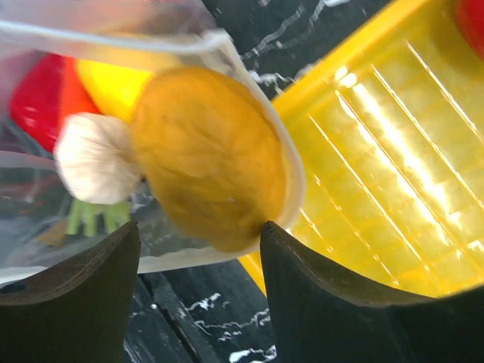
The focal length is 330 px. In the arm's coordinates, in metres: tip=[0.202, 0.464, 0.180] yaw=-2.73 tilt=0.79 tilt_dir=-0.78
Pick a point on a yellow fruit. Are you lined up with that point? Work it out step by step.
Yellow fruit: at (206, 143)
Going straight down, the gripper lands at: (185, 223)
Error right in the image ≈ 0.013 m
Error up in the image ≈ 0.036 m
Image right, in the arm's axes = (cos(yaw), sin(yaw)) = (cos(-2.73), sin(-2.73)) = (-0.916, -0.400)
Image up, in the arm's axes = (-sin(yaw), cos(yaw)) = (0.400, -0.916)
Move = error right × image right + error up × image up = 0.013 × (-0.916, -0.400) + 0.036 × (0.400, -0.916) = (0.002, -0.038) m
Target = tip + move = (0.202, 0.464) + (0.002, -0.038) = (0.204, 0.426) m
Distance to move = √(0.002² + (-0.038)²) = 0.038 m
Lined up (within 0.02 m)? 0.038 ≥ 0.02, so no
